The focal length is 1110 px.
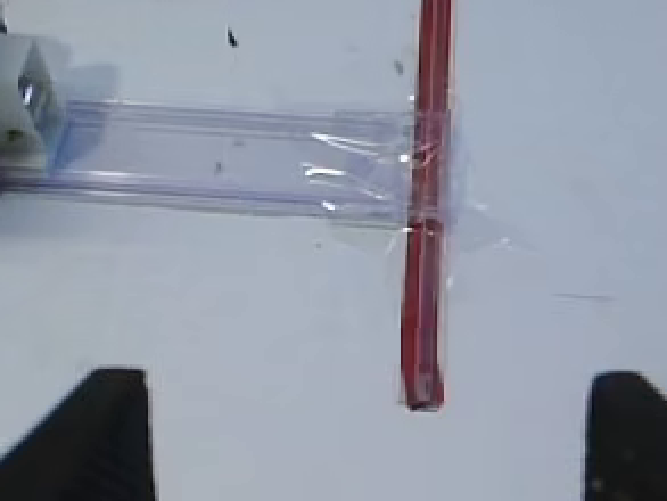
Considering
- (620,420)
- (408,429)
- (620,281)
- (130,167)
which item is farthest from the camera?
(130,167)

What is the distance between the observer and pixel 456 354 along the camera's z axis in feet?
1.03

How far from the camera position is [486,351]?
314mm

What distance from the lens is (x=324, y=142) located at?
0.35 metres

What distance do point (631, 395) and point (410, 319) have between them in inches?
8.26

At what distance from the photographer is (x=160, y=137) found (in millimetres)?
353

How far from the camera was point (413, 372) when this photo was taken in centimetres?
31.1

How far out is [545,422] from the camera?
30.3 centimetres

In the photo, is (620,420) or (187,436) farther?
(187,436)

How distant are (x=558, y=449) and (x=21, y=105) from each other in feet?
0.58

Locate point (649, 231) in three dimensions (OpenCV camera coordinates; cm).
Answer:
(9.5, -0.6, 33.3)

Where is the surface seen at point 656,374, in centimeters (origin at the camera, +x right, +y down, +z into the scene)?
(8.9, 3.4, 31.0)

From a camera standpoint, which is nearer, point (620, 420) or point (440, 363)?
point (620, 420)

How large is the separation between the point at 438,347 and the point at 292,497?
58 mm

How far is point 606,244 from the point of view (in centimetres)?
33.1

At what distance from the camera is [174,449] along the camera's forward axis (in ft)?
0.99

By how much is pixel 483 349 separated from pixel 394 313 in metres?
0.03

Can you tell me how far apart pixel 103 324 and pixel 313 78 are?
0.11 metres

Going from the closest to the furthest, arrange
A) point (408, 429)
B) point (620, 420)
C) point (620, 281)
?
point (620, 420)
point (408, 429)
point (620, 281)

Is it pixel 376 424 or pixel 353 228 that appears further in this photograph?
pixel 353 228

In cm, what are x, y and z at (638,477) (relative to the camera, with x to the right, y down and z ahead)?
(2.7, 2.0, 9.9)

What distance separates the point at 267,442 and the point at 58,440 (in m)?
0.20

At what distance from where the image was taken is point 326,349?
31.5 cm
